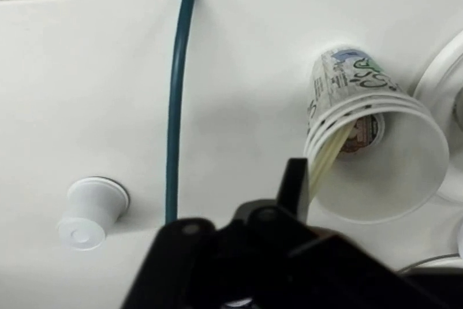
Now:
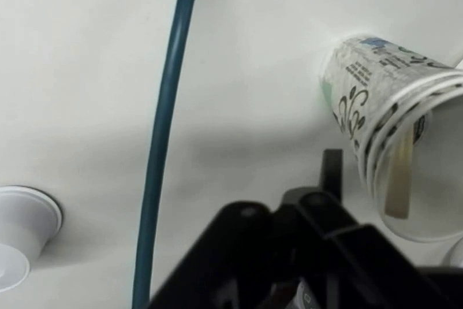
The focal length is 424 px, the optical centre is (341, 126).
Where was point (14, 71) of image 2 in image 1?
[80, 99]
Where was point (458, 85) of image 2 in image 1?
[368, 106]
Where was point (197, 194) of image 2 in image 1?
[222, 178]
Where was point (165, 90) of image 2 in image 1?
[172, 111]
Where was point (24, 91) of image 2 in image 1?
[88, 112]
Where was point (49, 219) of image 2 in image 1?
[117, 199]
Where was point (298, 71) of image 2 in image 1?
[288, 80]
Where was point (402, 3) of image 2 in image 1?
[372, 15]
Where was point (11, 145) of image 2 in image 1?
[86, 148]
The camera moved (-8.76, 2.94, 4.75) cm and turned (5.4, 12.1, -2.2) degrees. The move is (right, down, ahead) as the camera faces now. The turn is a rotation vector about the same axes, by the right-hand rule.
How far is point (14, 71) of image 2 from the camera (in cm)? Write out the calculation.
In image 1: (80, 99)
Lens distortion: small
Without the rotation = (80, 99) rotated by (-5.4, -12.1, 2.2) degrees = (-63, 124)
Disparity in x = -63 - 14 = -77 px
Pixels from centre = -63 - 341 = -404 px
Depth = (focal length * move right - pixels from centre * move ahead) / disparity = (424 * (-8.76) - (-404) * 4.75) / (-77) = (-3714.24 - (-1919)) / (-77) = -1795.24 / (-77) = 23.3 cm
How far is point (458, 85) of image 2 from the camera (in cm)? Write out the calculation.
In image 1: (368, 106)
Lens distortion: small
Without the rotation = (368, 106) rotated by (-5.4, -12.1, 2.2) degrees = (278, 145)
Disparity in x = 278 - 458 = -180 px
Pixels from centre = 278 - 341 = -63 px
Depth = (focal length * move right - pixels from centre * move ahead) / disparity = (424 * (-8.76) - (-63) * 4.75) / (-180) = (-3714.24 - (-299.25)) / (-180) = -3414.99 / (-180) = 19.0 cm
